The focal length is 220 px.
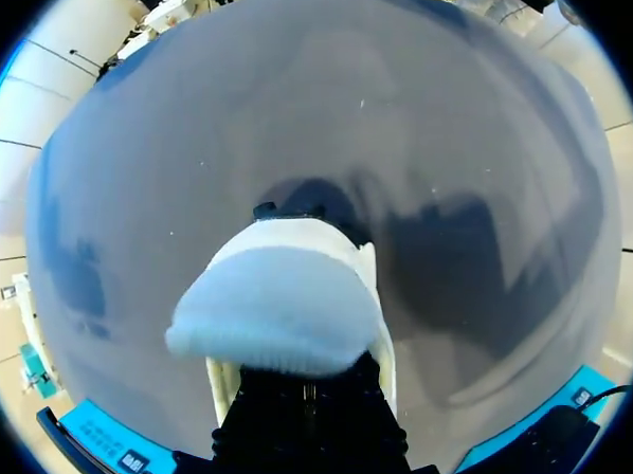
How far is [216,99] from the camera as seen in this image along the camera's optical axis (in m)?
0.15

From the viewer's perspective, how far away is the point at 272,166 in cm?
15.4

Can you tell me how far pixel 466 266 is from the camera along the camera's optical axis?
0.480 feet

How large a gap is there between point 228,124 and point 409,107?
0.15 m

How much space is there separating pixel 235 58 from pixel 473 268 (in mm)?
281

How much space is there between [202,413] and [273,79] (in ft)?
1.10

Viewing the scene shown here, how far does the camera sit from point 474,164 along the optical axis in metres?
0.14

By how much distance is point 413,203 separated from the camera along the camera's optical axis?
148 mm

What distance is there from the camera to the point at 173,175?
0.520 ft

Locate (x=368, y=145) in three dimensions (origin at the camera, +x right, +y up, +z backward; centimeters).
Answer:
(3.8, 6.6, -14.9)

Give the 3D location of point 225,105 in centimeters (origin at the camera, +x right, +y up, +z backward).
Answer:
(-7.6, 11.2, -15.5)

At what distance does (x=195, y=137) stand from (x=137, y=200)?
0.279 ft

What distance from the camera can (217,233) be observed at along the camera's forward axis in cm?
15.7

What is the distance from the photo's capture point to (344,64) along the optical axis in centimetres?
14.9

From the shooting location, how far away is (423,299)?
14.9 centimetres

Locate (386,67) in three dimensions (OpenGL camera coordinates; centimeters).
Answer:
(6.2, 14.8, -14.6)

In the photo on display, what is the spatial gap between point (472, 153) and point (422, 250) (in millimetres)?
95

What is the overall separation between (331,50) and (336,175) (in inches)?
4.90
